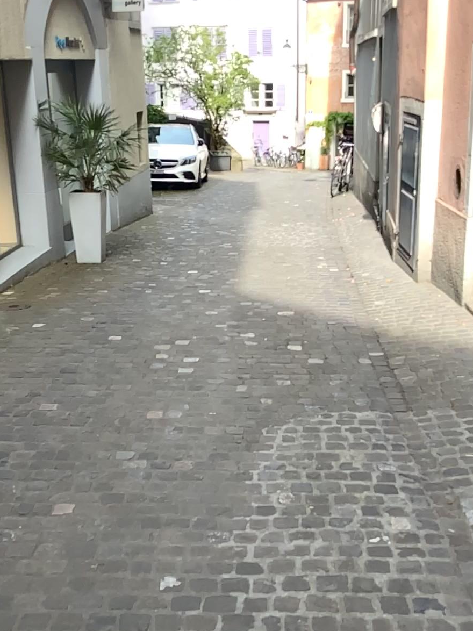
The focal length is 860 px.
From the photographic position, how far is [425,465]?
364 centimetres

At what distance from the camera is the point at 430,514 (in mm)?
3215

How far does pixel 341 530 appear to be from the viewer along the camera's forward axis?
312 cm

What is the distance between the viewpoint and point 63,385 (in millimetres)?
4689

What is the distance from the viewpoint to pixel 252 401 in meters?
4.47

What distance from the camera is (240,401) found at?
447 cm

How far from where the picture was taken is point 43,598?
2.69 m

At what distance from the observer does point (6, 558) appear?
9.59 feet

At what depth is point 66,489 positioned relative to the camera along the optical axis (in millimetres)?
3447

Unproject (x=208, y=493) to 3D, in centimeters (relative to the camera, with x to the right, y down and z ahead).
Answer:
(-11, 71, 342)
